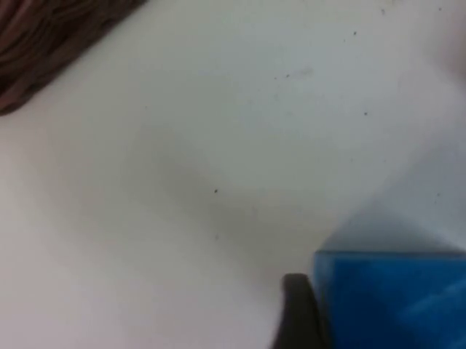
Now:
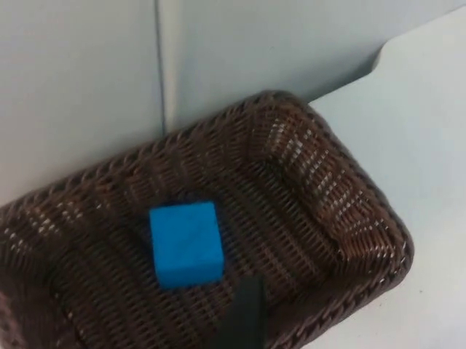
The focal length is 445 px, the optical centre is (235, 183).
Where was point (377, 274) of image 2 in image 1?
out of view
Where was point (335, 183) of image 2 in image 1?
out of view
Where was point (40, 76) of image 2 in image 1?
out of view
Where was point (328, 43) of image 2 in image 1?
out of view
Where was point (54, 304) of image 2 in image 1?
out of view
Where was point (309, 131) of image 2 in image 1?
out of view
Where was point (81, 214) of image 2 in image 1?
out of view
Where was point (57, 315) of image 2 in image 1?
out of view
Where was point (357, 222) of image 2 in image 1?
out of view
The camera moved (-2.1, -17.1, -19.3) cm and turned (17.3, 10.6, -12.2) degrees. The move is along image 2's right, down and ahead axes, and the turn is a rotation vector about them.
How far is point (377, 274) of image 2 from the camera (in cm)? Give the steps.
In image 1: out of view, so can't triangulate
Estimated depth ≈ 33.7 cm
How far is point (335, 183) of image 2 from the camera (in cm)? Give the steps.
In image 1: out of view, so can't triangulate
Estimated depth ≈ 38.3 cm
